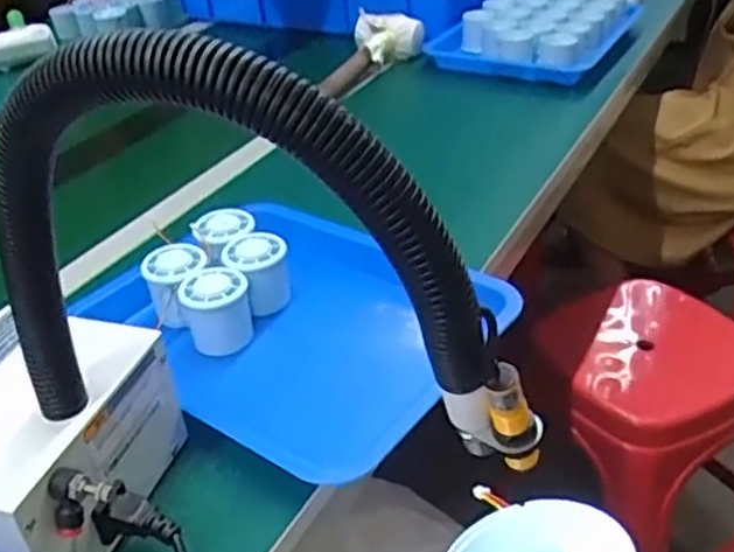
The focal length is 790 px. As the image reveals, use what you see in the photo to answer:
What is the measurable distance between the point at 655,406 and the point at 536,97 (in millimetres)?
469

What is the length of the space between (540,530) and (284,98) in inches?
7.08

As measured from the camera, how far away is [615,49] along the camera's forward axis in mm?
1250

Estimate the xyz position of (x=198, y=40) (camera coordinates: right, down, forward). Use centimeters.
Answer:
(-6.4, -9.0, 30.3)

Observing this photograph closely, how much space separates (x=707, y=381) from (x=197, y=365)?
0.707 meters

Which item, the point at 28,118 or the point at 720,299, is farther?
the point at 720,299

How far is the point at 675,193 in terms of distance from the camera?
1.341 metres

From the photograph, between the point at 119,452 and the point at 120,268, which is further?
the point at 120,268

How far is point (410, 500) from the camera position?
0.744 metres

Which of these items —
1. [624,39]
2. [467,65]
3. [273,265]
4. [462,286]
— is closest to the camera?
[462,286]

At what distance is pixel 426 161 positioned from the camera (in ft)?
4.429

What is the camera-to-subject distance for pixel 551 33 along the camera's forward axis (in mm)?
1136

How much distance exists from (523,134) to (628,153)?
21.2 cm

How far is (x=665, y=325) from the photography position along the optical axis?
1104 mm

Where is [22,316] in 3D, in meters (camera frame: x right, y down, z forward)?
(-0.189, 0.022, 0.435)

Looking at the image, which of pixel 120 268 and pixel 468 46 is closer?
pixel 120 268

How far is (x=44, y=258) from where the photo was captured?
0.421m

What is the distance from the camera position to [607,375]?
1.069m

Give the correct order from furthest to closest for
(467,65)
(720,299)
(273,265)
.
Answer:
(720,299), (467,65), (273,265)

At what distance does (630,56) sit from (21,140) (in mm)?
1013

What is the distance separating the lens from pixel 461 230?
1.468 metres

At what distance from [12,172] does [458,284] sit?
21.8 centimetres

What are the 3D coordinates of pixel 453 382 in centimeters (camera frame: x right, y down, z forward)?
(4.1, 5.0, 37.3)
